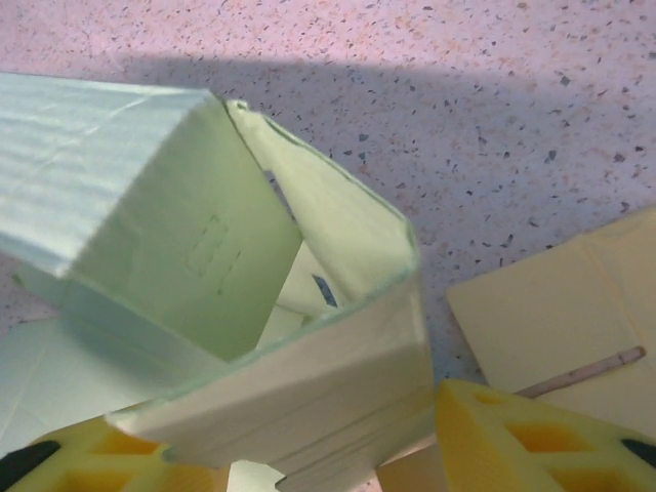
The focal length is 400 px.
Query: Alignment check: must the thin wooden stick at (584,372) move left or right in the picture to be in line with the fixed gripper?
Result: left
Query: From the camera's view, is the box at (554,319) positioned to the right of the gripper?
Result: yes
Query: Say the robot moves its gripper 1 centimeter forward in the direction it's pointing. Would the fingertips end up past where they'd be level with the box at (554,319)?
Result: no
